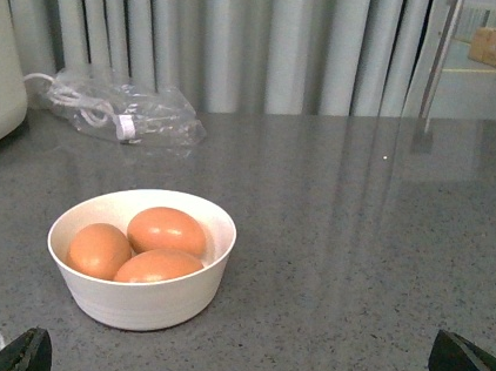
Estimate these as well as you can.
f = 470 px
**Q: lateral offset of the white bowl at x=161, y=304 from the end effector's fingertips. Roughly is fine.**
27 mm left

**what is distance of the white bowl to the camera
Roughly is fine.**
261 mm

